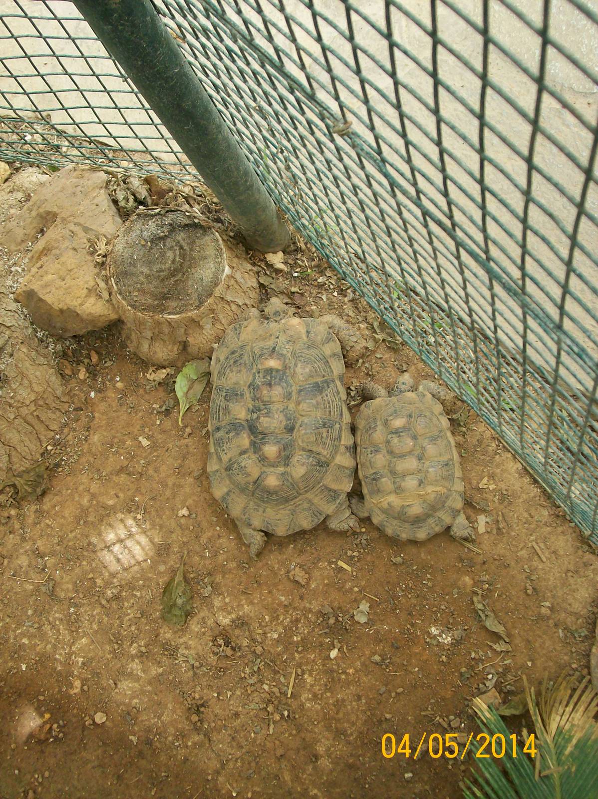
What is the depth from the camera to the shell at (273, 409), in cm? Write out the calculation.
Edges: (279, 309), (279, 536)
Physical size across the line of sight: about 27.9 cm
Size in the image = 536 - 309 = 227 px
Focal length: about 1040 px
Distance from the camera = focal length * physical size / size in the image = 1040 * 27.9 / 227 = 127.8 cm
